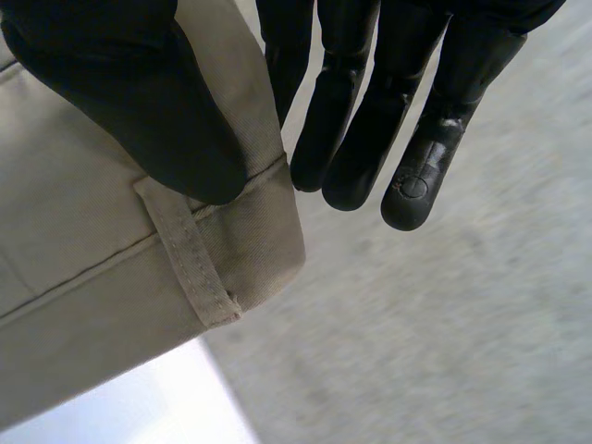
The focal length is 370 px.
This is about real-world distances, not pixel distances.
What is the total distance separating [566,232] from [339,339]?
43.7cm

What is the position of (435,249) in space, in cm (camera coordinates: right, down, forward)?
(26.1, 5.5, 66.5)

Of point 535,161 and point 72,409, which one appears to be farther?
point 535,161

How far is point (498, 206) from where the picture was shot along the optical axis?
64.3 centimetres

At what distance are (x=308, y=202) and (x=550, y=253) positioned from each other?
43.6 centimetres

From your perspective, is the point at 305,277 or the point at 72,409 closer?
the point at 72,409

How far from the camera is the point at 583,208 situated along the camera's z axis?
1.995 feet

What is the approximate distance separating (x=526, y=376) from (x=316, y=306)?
1.238ft

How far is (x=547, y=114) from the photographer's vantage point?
2.075 feet

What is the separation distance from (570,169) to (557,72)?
17.4cm

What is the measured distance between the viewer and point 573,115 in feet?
2.04

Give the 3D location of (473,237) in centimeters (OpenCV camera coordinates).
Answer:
(32.3, 3.3, 65.0)

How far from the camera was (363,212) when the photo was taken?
707 millimetres

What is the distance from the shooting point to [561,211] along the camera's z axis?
616 mm

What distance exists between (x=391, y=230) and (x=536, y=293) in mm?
264

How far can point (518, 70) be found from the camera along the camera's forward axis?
0.65 meters

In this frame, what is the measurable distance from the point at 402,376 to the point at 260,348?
0.28m

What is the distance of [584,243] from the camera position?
0.60 m

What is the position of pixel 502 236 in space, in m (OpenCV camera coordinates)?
(0.370, 0.031, 0.638)

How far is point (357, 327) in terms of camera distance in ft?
2.27
